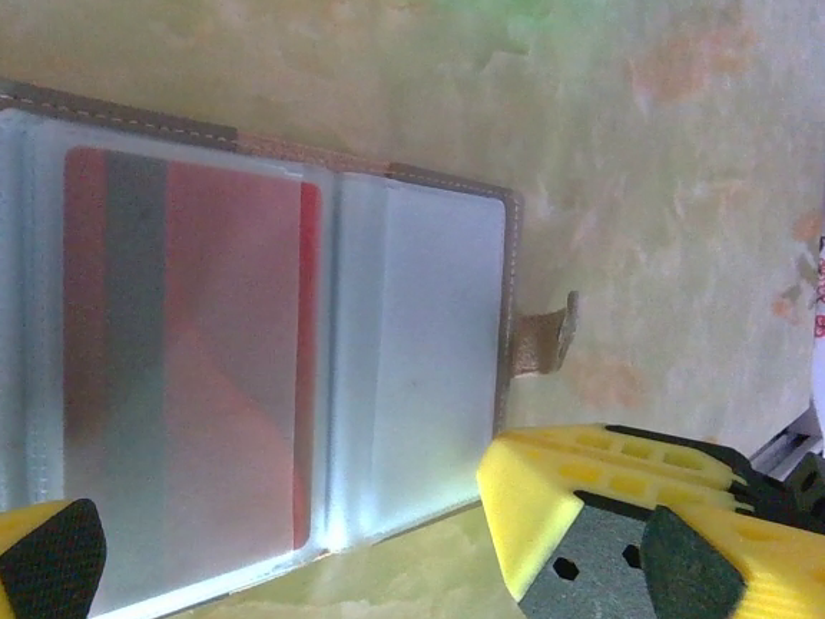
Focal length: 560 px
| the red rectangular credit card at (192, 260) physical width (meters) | 0.05 |
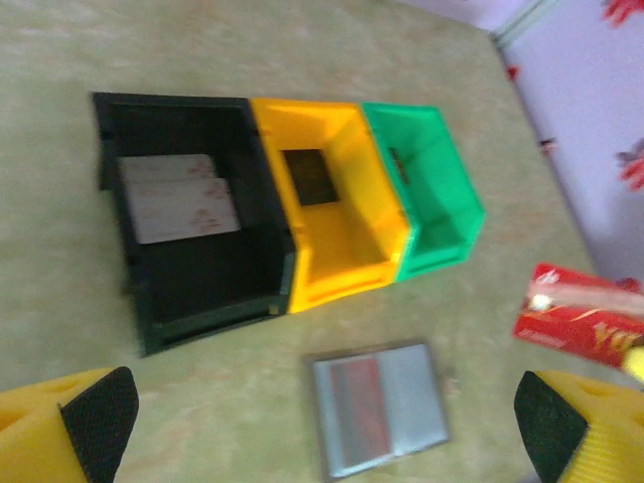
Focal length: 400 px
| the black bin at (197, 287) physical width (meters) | 0.12 |
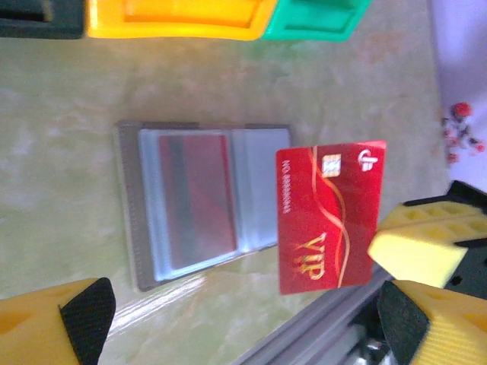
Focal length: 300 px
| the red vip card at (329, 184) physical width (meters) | 0.05 |
